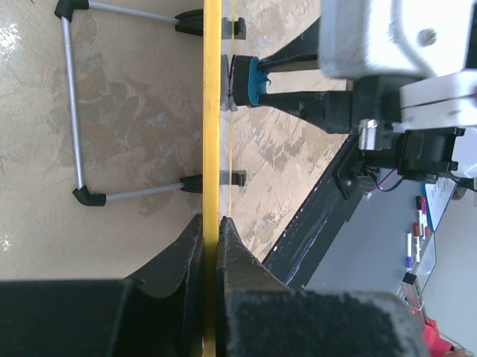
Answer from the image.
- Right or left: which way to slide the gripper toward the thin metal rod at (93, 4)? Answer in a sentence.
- The answer is left.
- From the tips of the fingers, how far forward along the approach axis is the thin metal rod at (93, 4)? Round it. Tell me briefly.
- Still 17 centimetres.
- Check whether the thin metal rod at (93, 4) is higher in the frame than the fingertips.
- Yes.
